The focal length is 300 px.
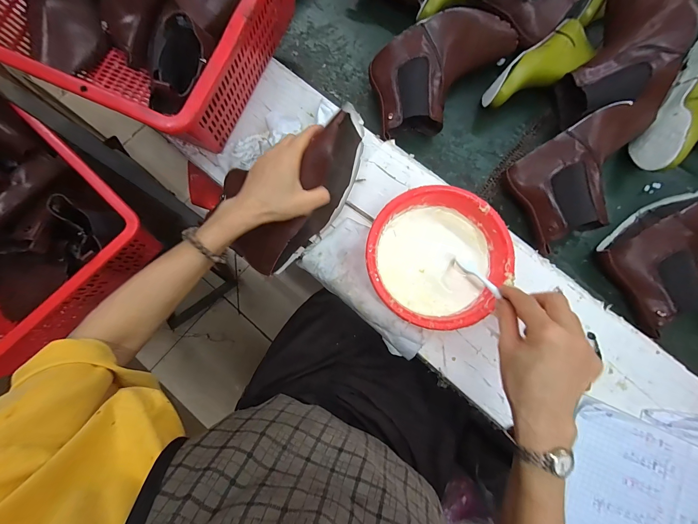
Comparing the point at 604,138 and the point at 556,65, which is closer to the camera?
the point at 604,138

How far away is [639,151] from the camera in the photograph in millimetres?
504

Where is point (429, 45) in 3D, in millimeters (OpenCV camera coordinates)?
(132, -354, 497)

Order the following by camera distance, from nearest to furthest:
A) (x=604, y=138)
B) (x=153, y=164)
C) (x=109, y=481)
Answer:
(x=109, y=481) → (x=604, y=138) → (x=153, y=164)

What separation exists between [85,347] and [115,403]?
73 millimetres

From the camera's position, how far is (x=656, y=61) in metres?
0.469

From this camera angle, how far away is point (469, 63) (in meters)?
0.539

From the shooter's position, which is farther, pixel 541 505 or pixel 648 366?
pixel 648 366

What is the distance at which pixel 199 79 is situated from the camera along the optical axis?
376mm

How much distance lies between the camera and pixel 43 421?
216mm

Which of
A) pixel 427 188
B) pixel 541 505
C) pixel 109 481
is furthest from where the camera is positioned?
pixel 427 188

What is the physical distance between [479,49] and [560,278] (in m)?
0.407

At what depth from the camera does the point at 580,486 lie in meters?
0.422

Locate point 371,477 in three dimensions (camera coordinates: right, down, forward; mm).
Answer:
(18, 175, 246)

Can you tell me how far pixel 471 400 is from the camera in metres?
0.442

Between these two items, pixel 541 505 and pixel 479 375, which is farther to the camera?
pixel 479 375

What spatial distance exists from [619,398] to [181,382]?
4.317ft

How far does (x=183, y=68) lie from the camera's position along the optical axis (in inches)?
16.61

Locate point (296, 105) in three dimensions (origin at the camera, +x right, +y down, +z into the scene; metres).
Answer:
(-0.091, -0.272, 0.529)

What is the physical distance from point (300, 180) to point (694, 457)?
651mm

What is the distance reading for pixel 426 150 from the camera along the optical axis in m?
0.545

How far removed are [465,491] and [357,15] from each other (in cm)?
97.7

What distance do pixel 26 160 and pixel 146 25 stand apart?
0.285 metres
